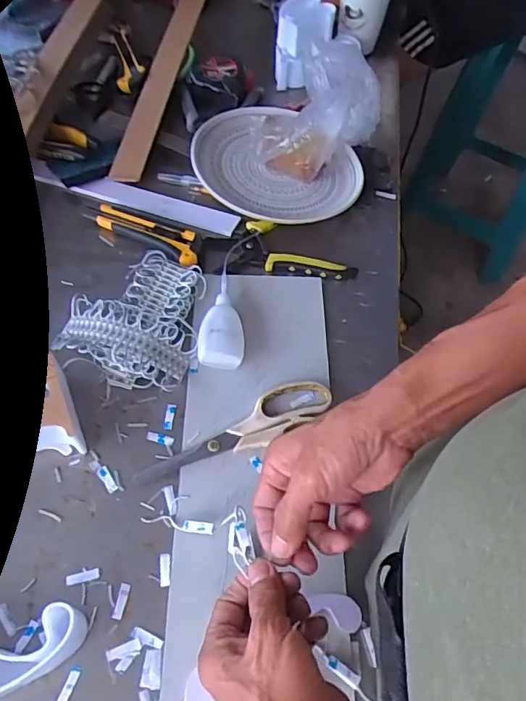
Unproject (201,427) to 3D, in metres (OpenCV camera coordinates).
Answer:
(-0.057, 0.071, 0.485)

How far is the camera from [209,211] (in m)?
0.629

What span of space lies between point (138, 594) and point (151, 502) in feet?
0.234

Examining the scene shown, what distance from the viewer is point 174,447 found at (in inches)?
18.70

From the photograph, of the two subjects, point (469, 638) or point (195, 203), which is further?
point (195, 203)

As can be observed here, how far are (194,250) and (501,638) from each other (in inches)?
18.26

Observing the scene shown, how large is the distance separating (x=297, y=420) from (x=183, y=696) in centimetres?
23.0

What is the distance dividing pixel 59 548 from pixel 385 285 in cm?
41.8

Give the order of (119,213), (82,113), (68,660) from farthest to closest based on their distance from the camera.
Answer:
1. (82,113)
2. (119,213)
3. (68,660)

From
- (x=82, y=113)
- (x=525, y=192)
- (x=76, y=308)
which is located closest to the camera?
(x=76, y=308)

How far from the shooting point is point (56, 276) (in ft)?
1.884

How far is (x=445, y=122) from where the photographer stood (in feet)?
4.967

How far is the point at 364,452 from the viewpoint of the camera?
34.0cm

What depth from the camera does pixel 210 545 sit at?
419 millimetres

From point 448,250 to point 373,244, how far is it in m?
0.958

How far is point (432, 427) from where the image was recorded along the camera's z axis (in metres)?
0.352

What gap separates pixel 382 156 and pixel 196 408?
17.22 inches

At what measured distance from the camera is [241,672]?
293 mm

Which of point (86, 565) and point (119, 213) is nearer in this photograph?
point (86, 565)

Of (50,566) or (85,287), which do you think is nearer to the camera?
(50,566)

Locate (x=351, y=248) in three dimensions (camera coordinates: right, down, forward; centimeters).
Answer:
(10.3, -11.9, 60.8)

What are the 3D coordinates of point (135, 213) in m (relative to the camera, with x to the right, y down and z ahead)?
(-0.150, -0.161, 0.618)

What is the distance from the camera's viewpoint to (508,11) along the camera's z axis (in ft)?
3.521
